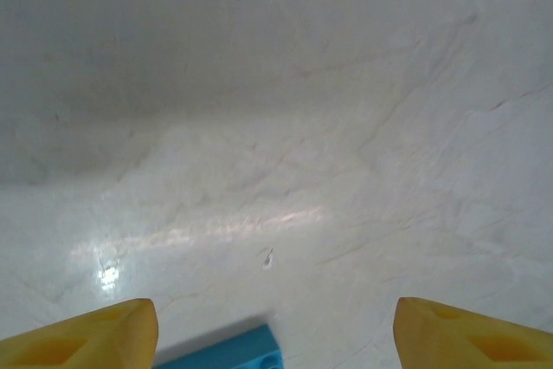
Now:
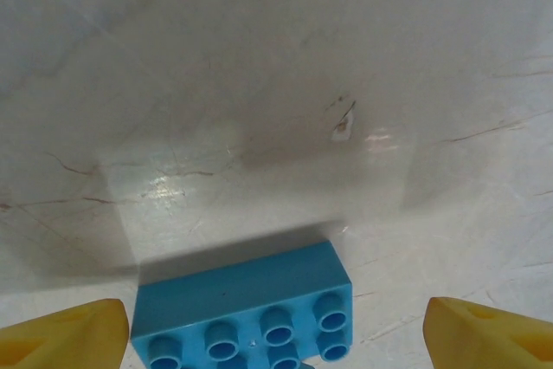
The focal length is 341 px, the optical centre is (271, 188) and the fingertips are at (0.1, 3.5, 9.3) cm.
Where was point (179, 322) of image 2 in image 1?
out of view
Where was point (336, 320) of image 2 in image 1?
out of view
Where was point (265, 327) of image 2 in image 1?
out of view
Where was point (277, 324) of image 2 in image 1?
out of view
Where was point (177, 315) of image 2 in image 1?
out of view
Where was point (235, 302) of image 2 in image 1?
out of view
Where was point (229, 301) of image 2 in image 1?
out of view
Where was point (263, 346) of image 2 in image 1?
out of view
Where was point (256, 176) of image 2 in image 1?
[222, 293]
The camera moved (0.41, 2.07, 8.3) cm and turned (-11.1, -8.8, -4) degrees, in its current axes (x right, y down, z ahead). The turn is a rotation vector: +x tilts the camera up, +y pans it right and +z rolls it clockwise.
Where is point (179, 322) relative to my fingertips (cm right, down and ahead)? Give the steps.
Match in image 1: out of view, so can't triangulate
Depth by eye ≈ 9.3 cm
Right of the camera = (x - centre x) · depth / focal length = (179 - 271) · 9.3 / 341 = -2.5 cm
Down from the camera = (y - centre y) · depth / focal length = (322 - 188) · 9.3 / 341 = 3.7 cm
Offset = (right, down, depth) - fingertips = (-2.5, 3.7, 9.3) - (0.1, 3.5, 9.3) = (-2.6, 0.2, 0.0) cm
Between the fingers? maybe
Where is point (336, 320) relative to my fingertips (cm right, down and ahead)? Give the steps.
Match in image 1: out of view, so can't triangulate
Depth by eye ≈ 9.9 cm
Right of the camera = (x - centre x) · depth / focal length = (336 - 271) · 9.9 / 341 = 1.9 cm
Down from the camera = (y - centre y) · depth / focal length = (320 - 188) · 9.9 / 341 = 3.8 cm
Offset = (right, down, depth) - fingertips = (1.9, 3.8, 9.9) - (0.1, 3.5, 9.3) = (1.8, 0.3, 0.6) cm
Between the fingers? yes
